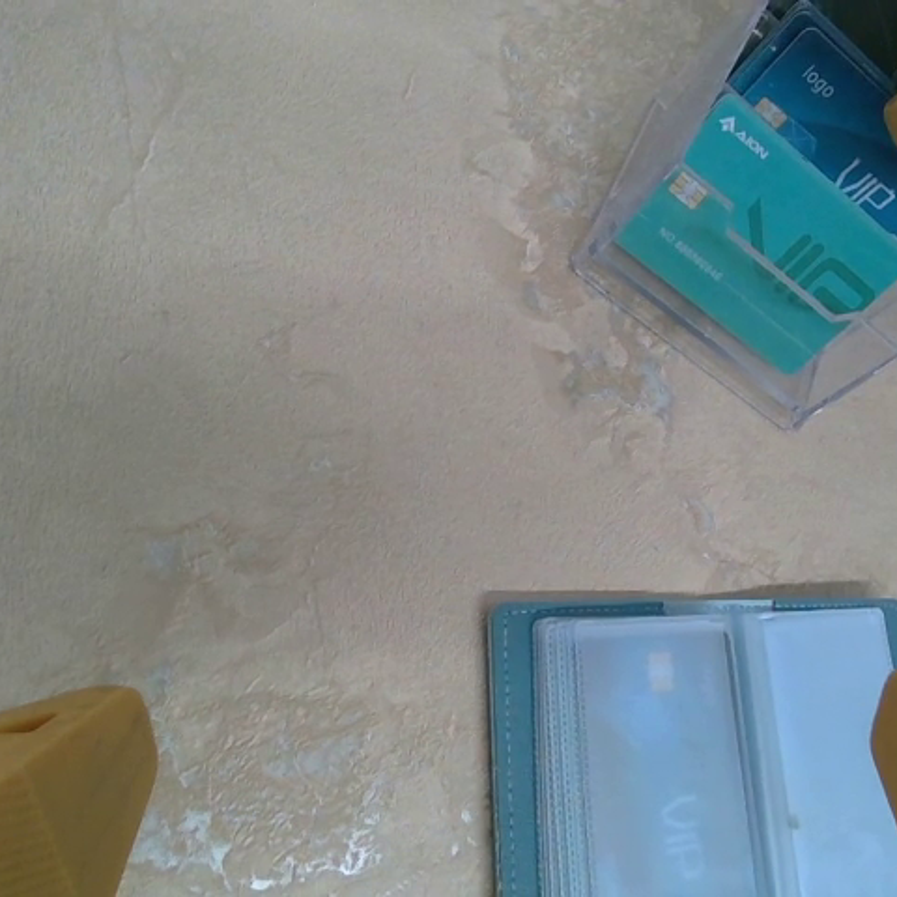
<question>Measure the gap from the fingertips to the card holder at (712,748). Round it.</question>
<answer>approx. 0.14 meters</answer>
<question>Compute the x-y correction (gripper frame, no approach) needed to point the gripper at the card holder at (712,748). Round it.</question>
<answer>right 0.06 meters / down 0.10 meters</answer>
